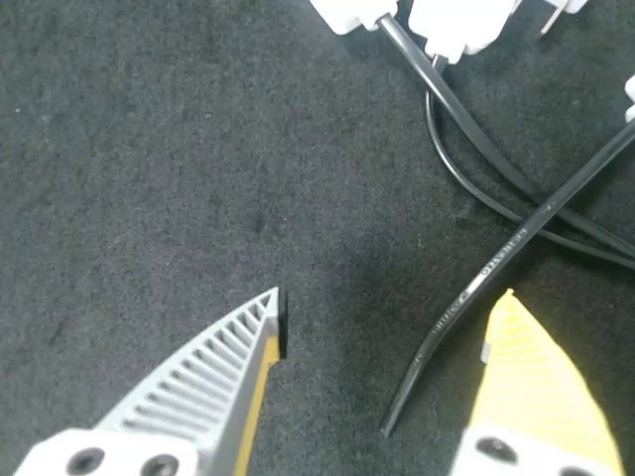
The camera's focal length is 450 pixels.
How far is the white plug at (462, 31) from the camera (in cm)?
13.6
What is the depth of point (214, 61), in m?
0.165
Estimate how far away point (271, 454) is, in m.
0.152
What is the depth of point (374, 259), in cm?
15.4
